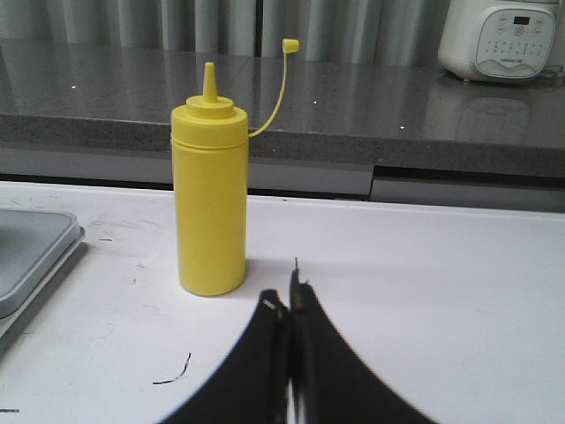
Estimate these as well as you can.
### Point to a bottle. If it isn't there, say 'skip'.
210,199

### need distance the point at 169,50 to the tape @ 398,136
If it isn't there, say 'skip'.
skip

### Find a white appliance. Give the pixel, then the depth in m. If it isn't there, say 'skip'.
499,40, 0.864 meters

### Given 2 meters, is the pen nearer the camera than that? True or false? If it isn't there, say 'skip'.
skip

